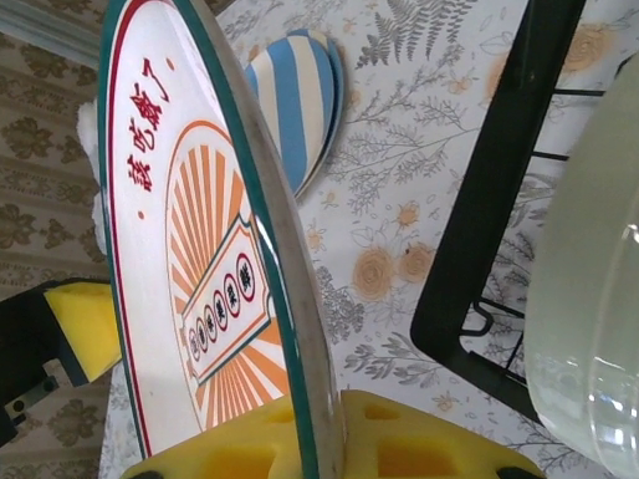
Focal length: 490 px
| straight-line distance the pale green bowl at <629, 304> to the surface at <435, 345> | 15 cm |
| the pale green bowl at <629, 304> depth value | 12 cm |
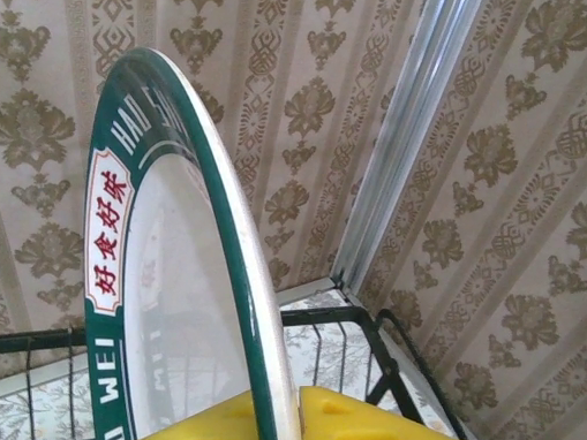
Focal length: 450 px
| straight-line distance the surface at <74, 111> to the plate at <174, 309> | 28 cm |
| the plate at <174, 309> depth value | 18 cm |
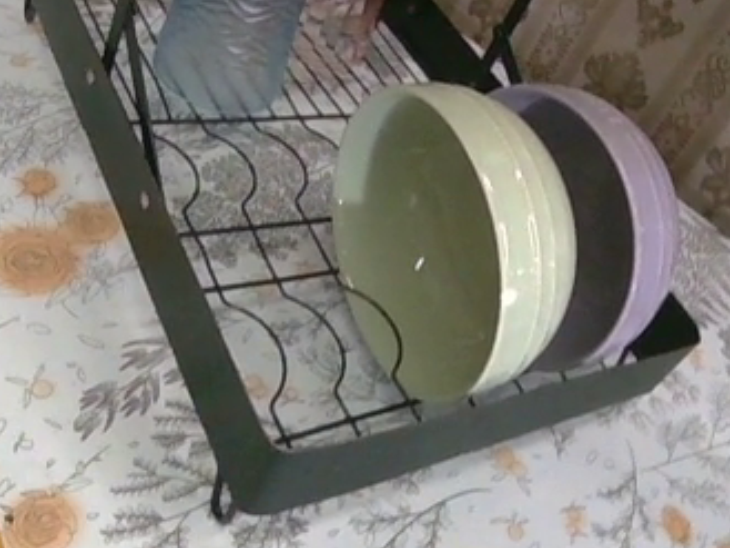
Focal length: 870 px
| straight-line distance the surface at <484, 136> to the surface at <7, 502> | 25 cm |
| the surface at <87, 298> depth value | 44 cm |
